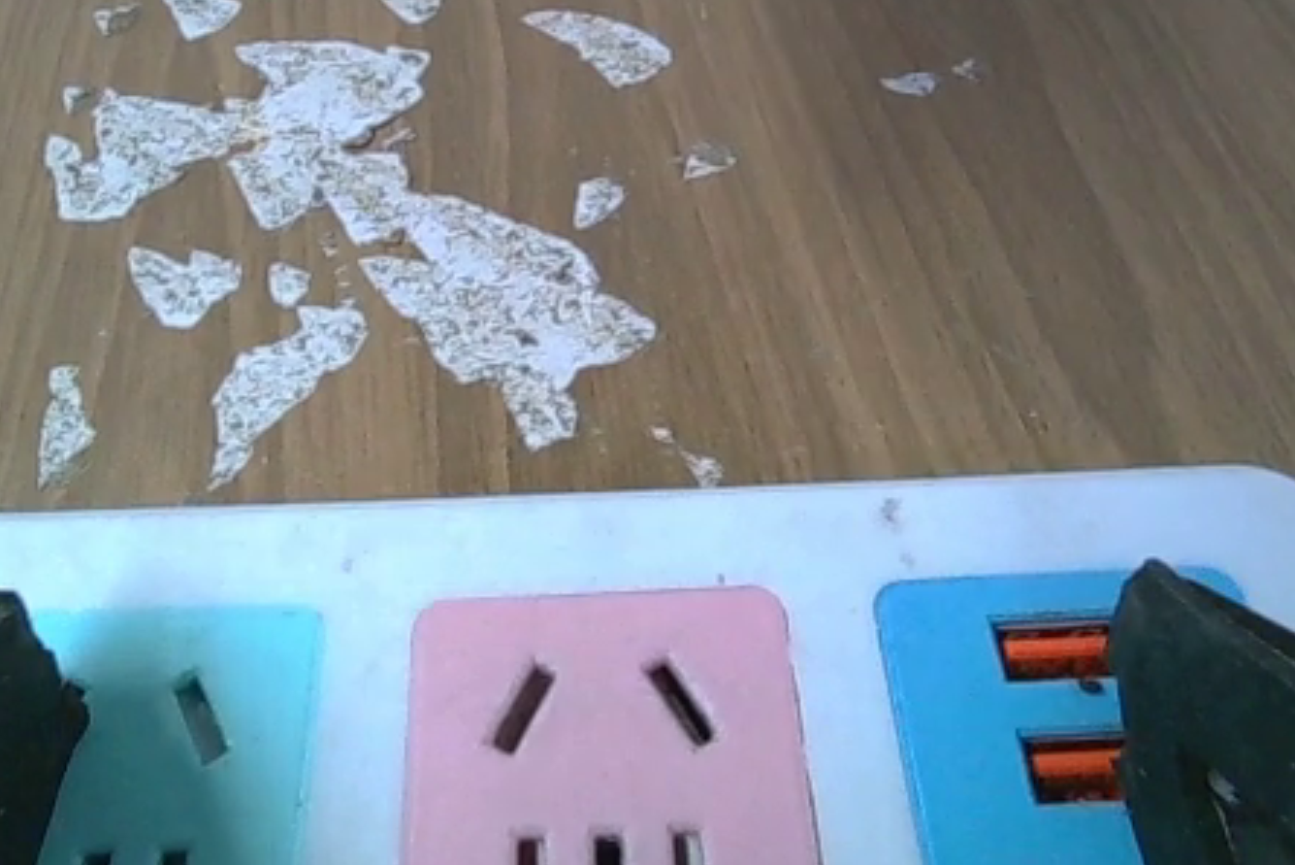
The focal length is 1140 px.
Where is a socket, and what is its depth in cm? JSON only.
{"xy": [609, 790], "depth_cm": 9.4}
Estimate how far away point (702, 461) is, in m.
0.146
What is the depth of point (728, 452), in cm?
14.7
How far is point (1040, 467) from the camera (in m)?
0.145
